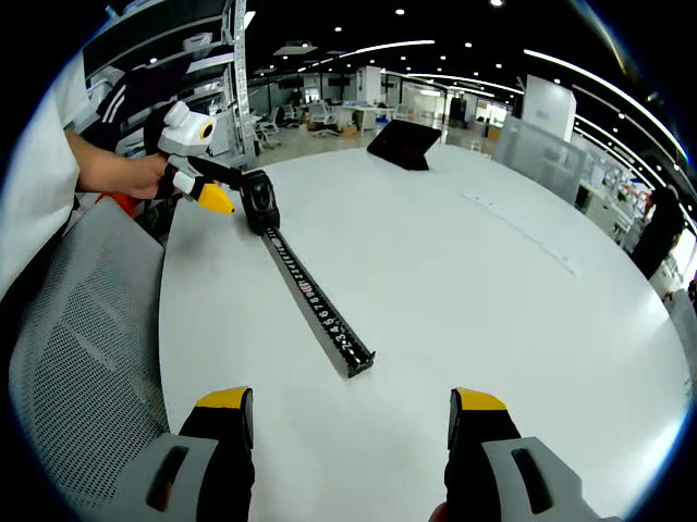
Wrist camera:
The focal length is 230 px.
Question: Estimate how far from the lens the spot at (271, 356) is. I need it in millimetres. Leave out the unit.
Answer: 187

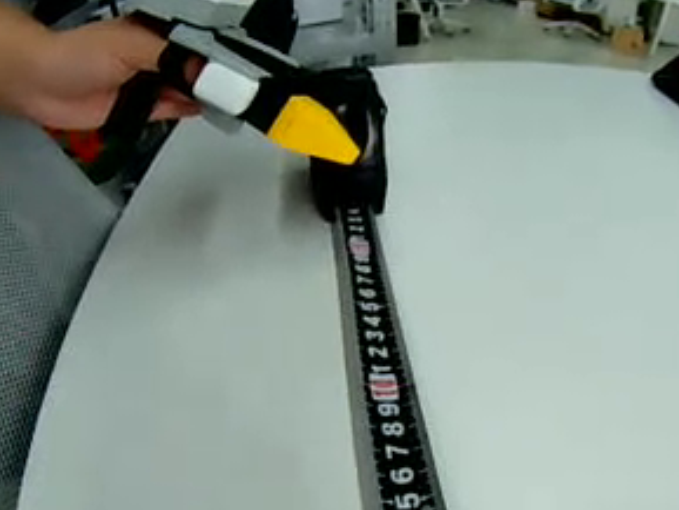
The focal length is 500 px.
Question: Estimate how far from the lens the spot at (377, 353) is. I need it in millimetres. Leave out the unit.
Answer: 203

